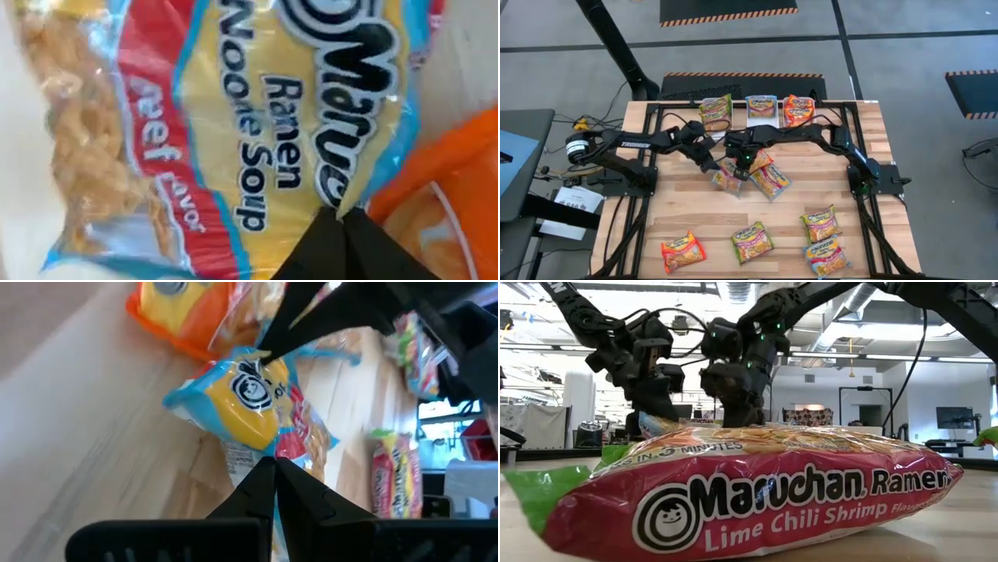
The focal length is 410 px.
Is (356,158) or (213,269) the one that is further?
(213,269)

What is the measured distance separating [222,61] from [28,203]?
149 mm

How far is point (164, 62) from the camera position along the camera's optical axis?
10.6 cm

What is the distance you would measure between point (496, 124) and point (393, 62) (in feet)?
0.159

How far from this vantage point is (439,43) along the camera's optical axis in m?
0.128

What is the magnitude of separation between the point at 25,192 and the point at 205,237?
11.9cm

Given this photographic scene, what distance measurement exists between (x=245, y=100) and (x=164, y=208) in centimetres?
4.6

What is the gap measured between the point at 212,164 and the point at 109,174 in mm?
37

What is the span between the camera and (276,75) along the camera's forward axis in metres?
0.097

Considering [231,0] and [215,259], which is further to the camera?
[215,259]

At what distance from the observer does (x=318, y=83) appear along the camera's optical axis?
0.095m

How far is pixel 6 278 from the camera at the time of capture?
8.25 inches

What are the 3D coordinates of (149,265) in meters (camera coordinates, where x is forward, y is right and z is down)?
(0.139, -0.033, 0.042)

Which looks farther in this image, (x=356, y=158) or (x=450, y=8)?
(x=450, y=8)

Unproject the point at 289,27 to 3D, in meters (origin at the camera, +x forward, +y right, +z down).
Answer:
(0.091, 0.009, -0.025)

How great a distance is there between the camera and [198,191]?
0.120 m

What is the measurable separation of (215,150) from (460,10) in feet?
0.294

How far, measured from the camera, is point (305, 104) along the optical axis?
9.8 cm

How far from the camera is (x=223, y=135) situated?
11.0 cm

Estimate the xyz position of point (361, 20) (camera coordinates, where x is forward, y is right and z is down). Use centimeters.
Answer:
(8.7, 2.4, -2.6)

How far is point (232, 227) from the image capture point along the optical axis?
12.0cm
